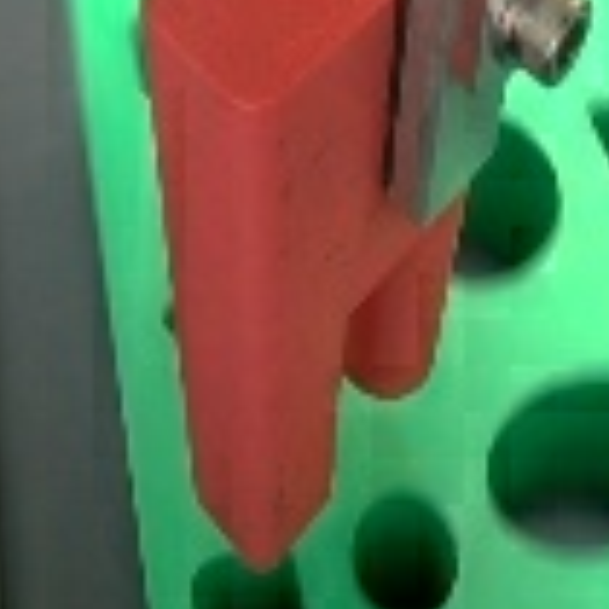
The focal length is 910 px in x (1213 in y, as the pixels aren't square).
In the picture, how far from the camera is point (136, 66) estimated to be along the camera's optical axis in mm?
309

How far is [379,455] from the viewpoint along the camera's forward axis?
0.787 ft

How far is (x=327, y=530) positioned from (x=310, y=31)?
134 mm

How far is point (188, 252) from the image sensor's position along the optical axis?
143mm

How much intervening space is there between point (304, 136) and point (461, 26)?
0.075 ft

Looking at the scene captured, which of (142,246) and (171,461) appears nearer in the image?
(171,461)

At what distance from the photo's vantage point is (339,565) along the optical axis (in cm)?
22.8

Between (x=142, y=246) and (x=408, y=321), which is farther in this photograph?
(x=142, y=246)

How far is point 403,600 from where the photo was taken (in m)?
0.27

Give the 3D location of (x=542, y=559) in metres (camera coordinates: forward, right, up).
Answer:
(0.225, 0.059, -0.047)

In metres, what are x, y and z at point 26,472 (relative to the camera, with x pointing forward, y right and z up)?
(0.299, -0.091, -0.041)

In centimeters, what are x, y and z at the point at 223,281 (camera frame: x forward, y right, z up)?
(13.8, -1.2, 0.3)

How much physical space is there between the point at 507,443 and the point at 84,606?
0.433ft

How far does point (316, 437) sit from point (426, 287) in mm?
35

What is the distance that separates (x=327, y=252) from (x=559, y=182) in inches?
6.18

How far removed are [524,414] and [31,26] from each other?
25.6cm

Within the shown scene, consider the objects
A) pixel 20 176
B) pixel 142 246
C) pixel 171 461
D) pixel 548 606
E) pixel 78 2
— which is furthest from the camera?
pixel 20 176

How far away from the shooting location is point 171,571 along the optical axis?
0.752 feet

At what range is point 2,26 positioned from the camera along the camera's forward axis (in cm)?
39.5

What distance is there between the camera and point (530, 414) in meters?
0.25

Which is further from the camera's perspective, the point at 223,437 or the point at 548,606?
the point at 548,606

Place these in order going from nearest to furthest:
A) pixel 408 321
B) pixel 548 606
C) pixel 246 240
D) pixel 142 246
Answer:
1. pixel 246 240
2. pixel 408 321
3. pixel 548 606
4. pixel 142 246

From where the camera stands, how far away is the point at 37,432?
0.30m
